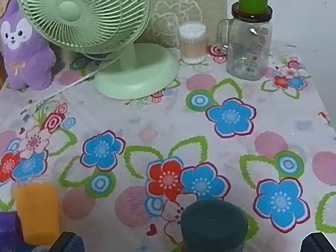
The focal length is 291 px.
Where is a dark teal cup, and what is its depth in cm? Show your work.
Location: (214, 237)
Edge pixels: (182, 240), (247, 235)
Size in the image = √((247 - 182)² + (240 - 235)²) = 65 px
Actual size ≈ 6.2 cm
Depth = focal length × actual size / size in the image = 291 × 6.2 / 65 = 27.8 cm
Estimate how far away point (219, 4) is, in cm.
56.4
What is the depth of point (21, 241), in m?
0.340
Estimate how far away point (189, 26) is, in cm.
55.3
